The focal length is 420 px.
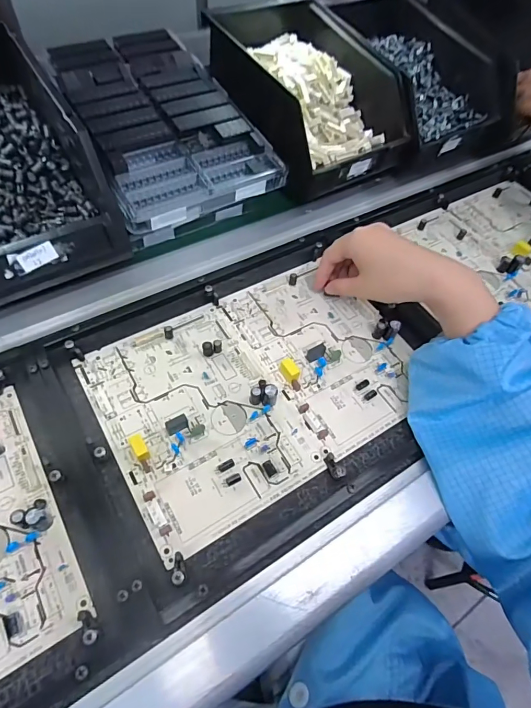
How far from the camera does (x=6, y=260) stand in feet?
1.156

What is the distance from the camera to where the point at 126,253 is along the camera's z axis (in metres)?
0.406

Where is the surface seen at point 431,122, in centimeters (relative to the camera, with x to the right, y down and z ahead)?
(21.0, -29.2, 52.8)

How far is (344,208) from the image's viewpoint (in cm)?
51.3

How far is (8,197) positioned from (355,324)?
0.363m

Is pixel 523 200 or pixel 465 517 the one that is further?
pixel 523 200

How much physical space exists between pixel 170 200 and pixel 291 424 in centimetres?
24.1

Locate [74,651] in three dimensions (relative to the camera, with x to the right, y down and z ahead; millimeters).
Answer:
(-121, 190, 266)

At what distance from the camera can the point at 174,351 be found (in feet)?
1.297

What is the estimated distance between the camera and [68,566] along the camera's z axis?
291 millimetres

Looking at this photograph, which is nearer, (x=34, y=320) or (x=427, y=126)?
(x=34, y=320)

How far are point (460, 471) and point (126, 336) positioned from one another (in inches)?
12.28

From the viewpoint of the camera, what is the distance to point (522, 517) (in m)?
0.300

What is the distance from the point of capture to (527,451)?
0.297m

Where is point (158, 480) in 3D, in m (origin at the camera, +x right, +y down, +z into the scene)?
(-0.084, 0.099, 0.329)

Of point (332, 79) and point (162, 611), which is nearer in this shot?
point (162, 611)

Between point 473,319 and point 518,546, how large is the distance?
16.7 cm

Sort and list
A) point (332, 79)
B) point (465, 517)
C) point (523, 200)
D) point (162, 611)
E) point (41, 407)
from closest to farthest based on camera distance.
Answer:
point (162, 611)
point (465, 517)
point (41, 407)
point (332, 79)
point (523, 200)

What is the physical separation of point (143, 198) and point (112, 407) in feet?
0.644

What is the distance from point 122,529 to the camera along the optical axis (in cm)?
30.3

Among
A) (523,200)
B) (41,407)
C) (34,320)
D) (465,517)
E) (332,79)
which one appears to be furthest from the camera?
(523,200)

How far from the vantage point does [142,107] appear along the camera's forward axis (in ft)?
1.395
